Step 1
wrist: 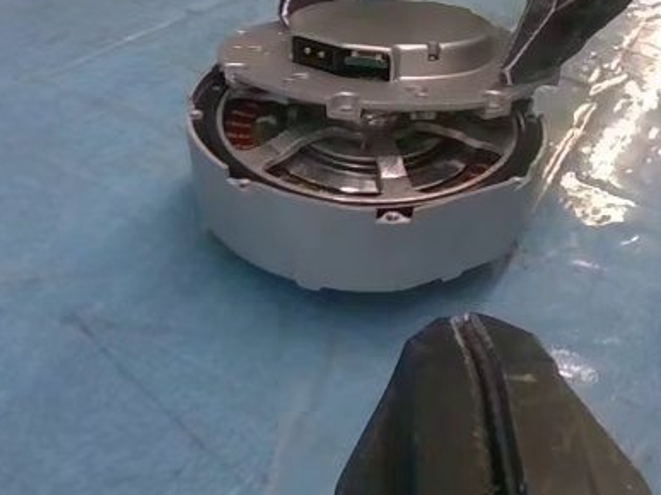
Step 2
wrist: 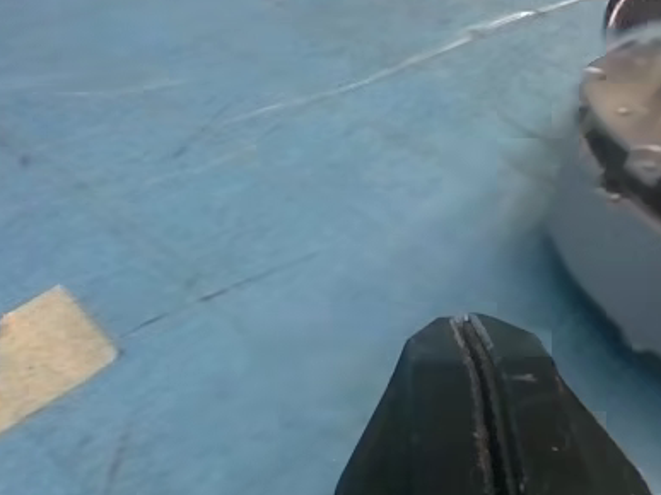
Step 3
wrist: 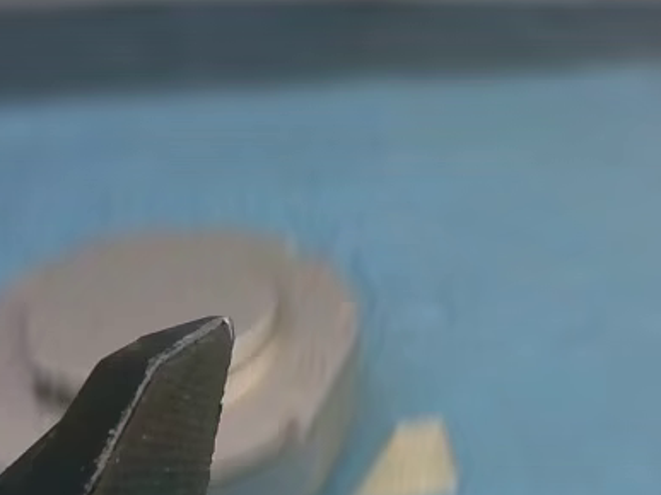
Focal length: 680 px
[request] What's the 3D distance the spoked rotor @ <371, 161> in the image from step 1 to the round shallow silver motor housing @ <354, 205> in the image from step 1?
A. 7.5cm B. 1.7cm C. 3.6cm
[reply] B
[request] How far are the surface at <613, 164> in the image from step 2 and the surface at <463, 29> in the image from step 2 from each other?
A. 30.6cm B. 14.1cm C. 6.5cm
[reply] B
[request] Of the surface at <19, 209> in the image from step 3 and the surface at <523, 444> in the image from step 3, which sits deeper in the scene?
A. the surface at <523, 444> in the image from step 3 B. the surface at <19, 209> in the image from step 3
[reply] B
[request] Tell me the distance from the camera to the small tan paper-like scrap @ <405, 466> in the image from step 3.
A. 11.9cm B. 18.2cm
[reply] B
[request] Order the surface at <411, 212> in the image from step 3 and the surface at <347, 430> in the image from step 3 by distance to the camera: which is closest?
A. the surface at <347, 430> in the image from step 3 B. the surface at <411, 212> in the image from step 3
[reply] A
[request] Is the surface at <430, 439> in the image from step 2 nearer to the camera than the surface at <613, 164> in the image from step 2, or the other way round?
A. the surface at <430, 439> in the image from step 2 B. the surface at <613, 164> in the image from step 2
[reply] A
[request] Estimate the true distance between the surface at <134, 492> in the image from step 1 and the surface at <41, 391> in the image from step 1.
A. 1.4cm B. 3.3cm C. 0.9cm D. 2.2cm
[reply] B
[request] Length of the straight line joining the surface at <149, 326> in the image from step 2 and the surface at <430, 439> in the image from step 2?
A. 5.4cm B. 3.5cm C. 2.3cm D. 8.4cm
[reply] D
